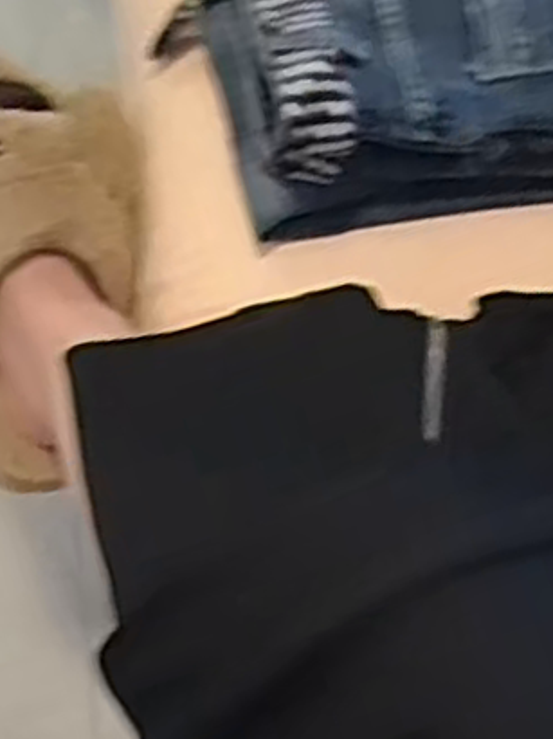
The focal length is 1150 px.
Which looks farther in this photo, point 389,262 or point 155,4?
point 155,4

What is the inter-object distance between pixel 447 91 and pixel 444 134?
0.022m

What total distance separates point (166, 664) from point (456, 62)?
373mm

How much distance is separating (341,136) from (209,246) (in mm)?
131

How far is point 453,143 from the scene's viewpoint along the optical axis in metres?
0.632

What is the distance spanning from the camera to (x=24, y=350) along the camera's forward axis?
71.9 centimetres

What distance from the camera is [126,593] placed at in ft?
1.518

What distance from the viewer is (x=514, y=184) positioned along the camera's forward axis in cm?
67.1

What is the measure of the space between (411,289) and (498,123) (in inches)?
3.89

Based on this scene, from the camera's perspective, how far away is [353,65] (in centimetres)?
61.9

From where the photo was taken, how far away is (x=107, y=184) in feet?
2.465

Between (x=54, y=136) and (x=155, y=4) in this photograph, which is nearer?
(x=54, y=136)

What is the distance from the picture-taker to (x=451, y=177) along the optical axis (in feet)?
2.191

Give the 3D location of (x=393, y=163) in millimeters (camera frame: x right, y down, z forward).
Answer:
(67, -115, 667)

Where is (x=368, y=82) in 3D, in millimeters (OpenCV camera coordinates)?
(49, -147, 615)

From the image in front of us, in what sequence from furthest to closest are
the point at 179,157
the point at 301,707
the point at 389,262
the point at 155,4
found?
the point at 155,4
the point at 179,157
the point at 389,262
the point at 301,707

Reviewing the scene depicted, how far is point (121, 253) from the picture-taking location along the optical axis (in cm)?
74.6

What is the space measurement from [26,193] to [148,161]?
90mm

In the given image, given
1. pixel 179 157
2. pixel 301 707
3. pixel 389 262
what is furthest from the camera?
pixel 179 157

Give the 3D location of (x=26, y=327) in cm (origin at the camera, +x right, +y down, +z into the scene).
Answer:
(-14.9, -2.4, 71.8)

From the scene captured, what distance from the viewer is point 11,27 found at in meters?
1.491

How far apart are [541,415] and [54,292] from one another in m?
0.344
